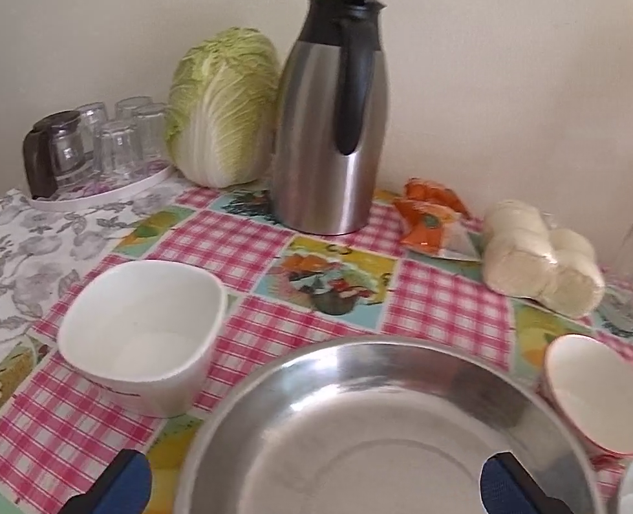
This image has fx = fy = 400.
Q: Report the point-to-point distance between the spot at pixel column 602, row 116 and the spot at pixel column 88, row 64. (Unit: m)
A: 0.879
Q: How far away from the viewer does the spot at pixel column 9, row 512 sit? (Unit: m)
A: 0.160
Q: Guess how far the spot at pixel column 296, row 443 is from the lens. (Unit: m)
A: 0.213
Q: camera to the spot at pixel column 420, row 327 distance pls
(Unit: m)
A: 0.344
